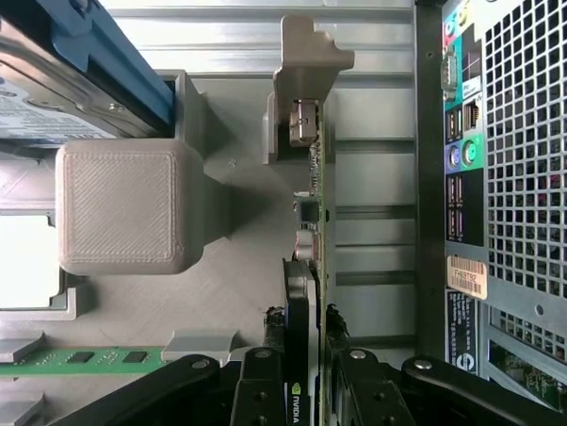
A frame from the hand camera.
Need to know the nearer one: the spot at (224, 309) or the spot at (115, 192).
=> The spot at (115, 192)
How far into the scene is the spot at (208, 310), counting from the camera in inches?
=> 8.5 inches
What's the depth of the spot at (425, 377) in this frame in inches?
=> 3.7 inches
